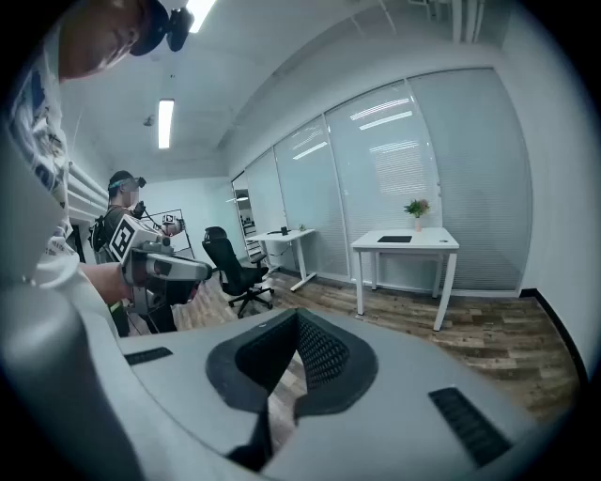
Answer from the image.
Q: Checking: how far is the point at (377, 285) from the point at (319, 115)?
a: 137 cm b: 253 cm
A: b: 253 cm
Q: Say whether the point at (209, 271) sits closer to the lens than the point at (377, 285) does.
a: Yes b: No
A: a: Yes
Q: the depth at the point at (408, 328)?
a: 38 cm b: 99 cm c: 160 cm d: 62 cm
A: b: 99 cm
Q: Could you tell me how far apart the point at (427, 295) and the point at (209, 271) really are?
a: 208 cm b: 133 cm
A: a: 208 cm
